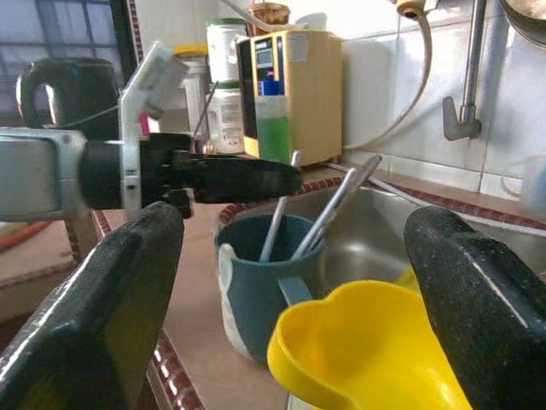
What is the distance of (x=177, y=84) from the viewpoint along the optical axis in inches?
9.24

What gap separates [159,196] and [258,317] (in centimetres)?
10.8

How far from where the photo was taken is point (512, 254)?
68 mm

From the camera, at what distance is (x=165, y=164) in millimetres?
234

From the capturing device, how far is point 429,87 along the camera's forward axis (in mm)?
625

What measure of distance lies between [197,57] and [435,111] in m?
0.75

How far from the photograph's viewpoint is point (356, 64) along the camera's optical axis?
75.4cm

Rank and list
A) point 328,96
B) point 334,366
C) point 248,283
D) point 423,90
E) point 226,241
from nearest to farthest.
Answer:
1. point 334,366
2. point 248,283
3. point 226,241
4. point 423,90
5. point 328,96

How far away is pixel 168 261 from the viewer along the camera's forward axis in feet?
0.28

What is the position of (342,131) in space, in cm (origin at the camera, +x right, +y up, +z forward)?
(16.7, 17.0, 82.8)

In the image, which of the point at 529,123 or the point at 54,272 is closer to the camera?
the point at 529,123

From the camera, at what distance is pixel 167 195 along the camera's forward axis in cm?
23.8

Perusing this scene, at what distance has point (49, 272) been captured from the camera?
0.63 metres

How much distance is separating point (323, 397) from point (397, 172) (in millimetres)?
647

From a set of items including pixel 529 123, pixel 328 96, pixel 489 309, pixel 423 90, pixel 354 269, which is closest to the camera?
pixel 489 309

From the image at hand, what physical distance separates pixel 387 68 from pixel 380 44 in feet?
0.17

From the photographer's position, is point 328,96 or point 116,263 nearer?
point 116,263

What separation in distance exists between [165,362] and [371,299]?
0.569ft

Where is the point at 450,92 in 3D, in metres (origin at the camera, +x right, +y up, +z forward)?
(0.308, 0.190, 0.595)

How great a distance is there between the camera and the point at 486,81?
1.785ft

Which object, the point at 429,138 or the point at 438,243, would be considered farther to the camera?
the point at 429,138

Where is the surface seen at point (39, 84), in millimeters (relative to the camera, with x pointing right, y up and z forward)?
(-445, 222, 647)

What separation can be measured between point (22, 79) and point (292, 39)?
507 mm
